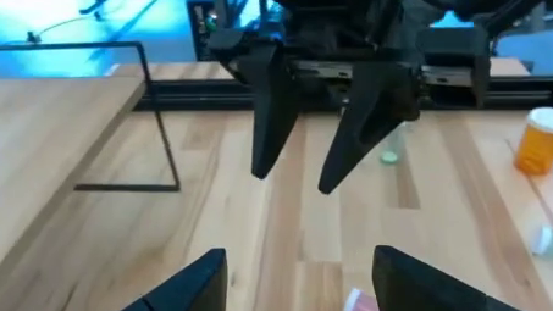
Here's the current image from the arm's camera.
How far apart are the fingertips and the pink bottle at column 363, row 305? (in cm) Roughly is fine. Number only. -> 24
